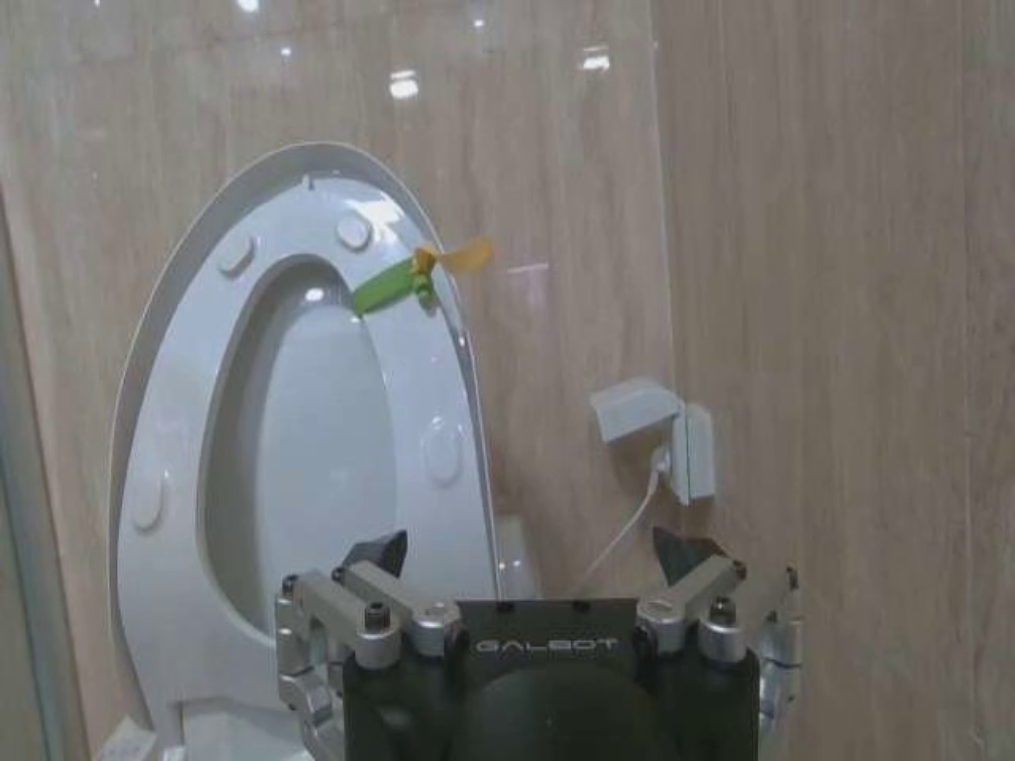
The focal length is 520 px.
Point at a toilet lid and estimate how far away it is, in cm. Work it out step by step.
Location: (291, 428)
Edges: (111, 460), (477, 411)
Apparent size = sqrt((477 - 111)**2 + (460 - 411)**2) = 369 px
True size ~ 38.1 cm
Distance = focal length * true size / apparent size = 520 * 38.1 / 369 = 53.7 cm
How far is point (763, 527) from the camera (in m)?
0.584
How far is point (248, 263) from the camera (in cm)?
55.7
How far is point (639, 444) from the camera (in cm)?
86.8
